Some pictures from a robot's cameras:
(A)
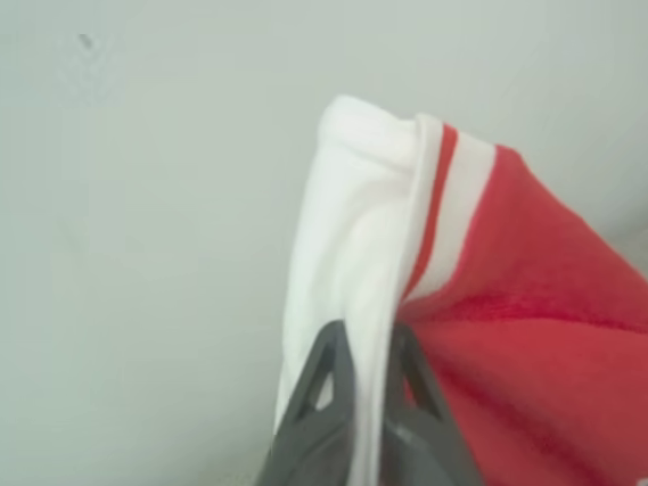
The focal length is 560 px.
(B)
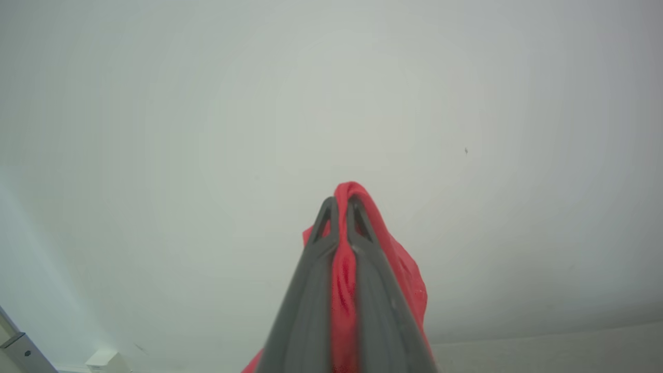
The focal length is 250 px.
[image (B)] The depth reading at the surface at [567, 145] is 36.0cm.
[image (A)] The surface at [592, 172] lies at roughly 52.3cm from the camera.
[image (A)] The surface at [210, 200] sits 41.3cm from the camera.
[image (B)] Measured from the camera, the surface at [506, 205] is 39.9cm away.
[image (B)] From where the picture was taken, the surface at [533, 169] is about 37.7cm away.
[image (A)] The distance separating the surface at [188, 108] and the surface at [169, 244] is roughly 9.9cm.
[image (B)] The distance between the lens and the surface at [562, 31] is 32.2cm.
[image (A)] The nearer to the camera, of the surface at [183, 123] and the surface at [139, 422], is the surface at [183, 123].
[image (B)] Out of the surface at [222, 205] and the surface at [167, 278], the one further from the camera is the surface at [167, 278].
